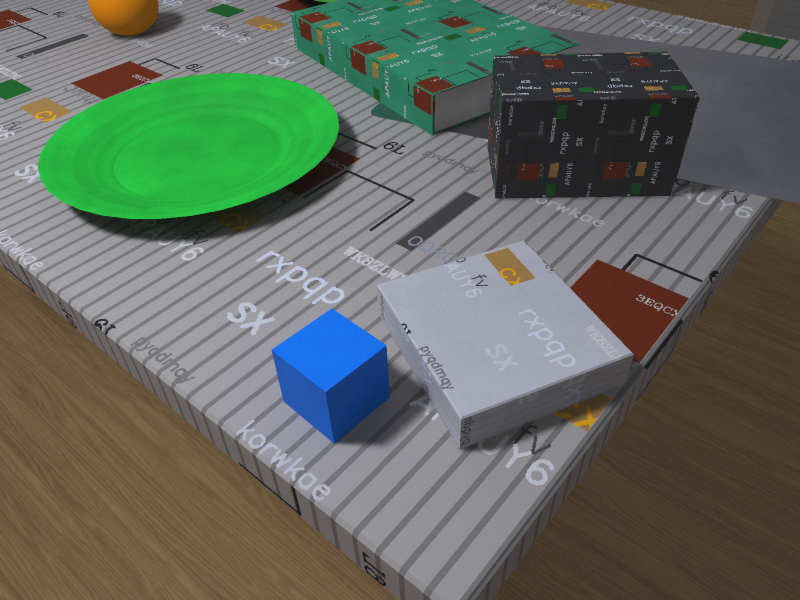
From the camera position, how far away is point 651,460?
3.525ft

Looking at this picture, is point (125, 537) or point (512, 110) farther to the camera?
point (125, 537)

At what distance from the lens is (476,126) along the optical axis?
1.696 feet

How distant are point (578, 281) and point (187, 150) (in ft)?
1.000

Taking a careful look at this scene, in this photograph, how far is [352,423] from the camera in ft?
0.999

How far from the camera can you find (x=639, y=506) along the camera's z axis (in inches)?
39.94

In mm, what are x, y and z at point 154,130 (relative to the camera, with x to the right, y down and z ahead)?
(-194, -134, 521)

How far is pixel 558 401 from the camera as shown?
0.998ft

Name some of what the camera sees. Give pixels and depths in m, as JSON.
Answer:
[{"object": "box", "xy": [500, 341], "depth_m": 0.313}]

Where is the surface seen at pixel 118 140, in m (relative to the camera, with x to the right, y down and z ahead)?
(-0.215, -0.122, 0.505)

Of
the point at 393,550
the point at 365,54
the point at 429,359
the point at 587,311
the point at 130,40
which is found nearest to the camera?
the point at 393,550

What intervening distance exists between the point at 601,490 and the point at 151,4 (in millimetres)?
903

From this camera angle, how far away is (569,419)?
307 millimetres

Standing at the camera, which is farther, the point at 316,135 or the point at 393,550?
the point at 316,135

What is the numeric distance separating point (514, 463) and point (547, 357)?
5.1cm

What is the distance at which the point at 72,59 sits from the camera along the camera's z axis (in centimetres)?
64.4

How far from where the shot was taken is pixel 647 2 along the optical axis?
104.13 inches

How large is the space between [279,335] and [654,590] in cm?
80.3
